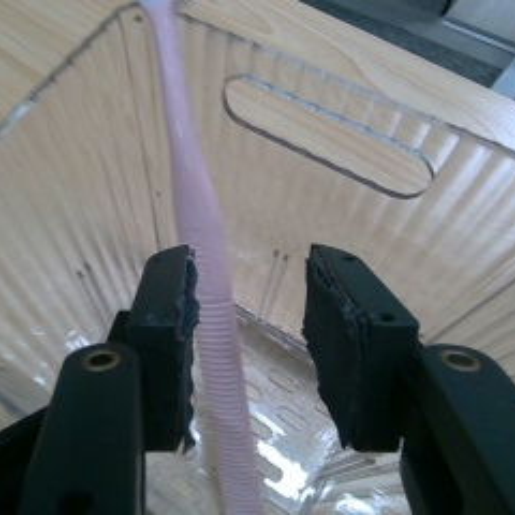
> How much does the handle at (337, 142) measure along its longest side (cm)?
The actual length of the handle at (337, 142) is close to 12.2 centimeters.
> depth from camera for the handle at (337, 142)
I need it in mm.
The handle at (337, 142) is at a depth of 248 millimeters.
